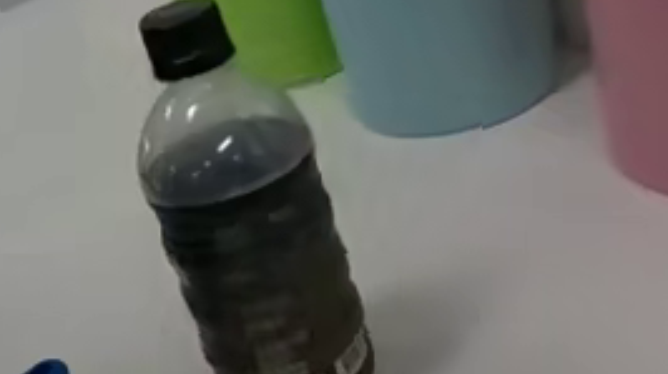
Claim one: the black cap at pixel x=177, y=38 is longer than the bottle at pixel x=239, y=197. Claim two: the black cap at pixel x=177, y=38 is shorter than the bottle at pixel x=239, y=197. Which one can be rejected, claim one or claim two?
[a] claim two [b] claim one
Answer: b
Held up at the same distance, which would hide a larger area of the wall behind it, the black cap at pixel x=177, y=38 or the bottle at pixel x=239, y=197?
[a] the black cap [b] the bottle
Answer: b
